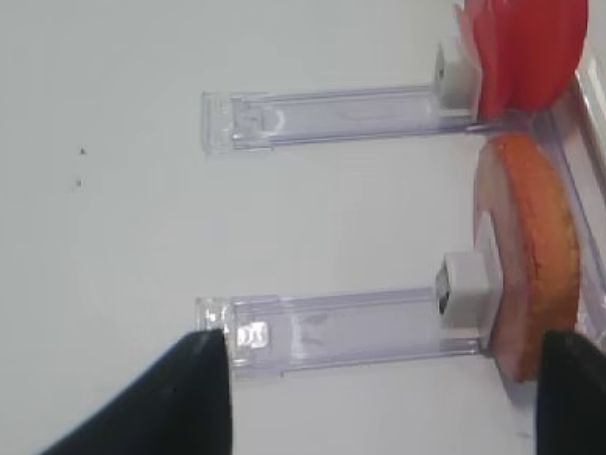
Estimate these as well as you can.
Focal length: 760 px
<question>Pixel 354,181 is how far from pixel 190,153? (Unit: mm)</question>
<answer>Approx. 88 mm.</answer>
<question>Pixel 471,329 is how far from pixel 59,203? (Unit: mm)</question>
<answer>Approx. 211 mm.</answer>
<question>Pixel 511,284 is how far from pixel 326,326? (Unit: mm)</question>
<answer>Approx. 99 mm.</answer>
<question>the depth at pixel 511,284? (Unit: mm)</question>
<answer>Approx. 279 mm.</answer>
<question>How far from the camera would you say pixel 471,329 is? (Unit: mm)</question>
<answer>Approx. 330 mm.</answer>
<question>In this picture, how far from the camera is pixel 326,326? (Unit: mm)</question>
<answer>Approx. 349 mm.</answer>
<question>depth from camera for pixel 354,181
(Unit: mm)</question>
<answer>Approx. 392 mm.</answer>
